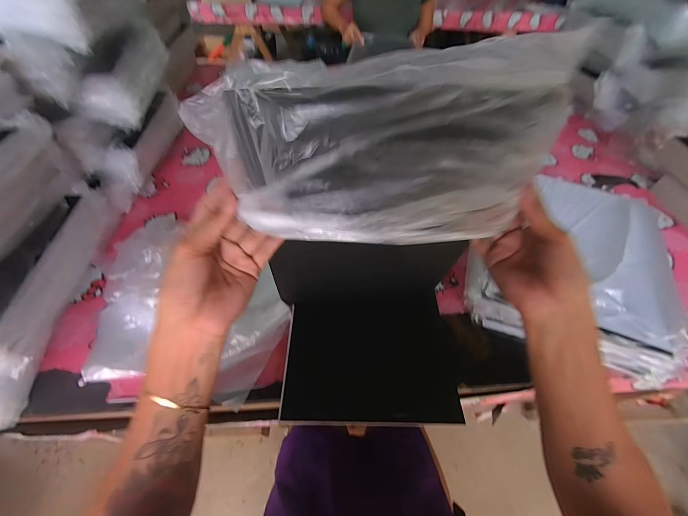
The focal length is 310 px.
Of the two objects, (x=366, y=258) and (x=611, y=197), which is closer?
(x=366, y=258)

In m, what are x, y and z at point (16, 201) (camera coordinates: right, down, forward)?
(-0.416, -0.071, 0.390)

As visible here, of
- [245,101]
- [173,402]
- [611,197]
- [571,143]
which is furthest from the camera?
[571,143]

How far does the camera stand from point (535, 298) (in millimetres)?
276

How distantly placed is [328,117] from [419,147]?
0.06 meters

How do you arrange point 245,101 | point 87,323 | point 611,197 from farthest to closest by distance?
1. point 611,197
2. point 87,323
3. point 245,101

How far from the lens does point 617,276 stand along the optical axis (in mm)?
529

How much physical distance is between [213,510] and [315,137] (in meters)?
1.30

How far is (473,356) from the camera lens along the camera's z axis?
0.50 metres

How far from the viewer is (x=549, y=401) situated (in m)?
0.29

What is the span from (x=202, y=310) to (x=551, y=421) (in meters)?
0.33

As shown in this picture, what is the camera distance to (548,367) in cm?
28.2

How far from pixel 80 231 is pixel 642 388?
3.172 feet

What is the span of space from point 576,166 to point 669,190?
208 millimetres

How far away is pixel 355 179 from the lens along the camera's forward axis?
0.696 ft

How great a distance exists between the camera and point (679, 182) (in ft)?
2.47

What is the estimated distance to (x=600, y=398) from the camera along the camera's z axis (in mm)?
273

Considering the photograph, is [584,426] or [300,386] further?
[300,386]

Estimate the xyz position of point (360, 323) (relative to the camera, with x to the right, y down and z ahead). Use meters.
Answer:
(0.030, 0.117, 0.548)

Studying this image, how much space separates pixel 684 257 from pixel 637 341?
15.02 inches

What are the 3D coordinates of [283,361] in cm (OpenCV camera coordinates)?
(-9.2, 15.9, 47.1)

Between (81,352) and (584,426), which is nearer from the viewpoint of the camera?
(584,426)

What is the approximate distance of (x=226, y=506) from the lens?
102.9 cm
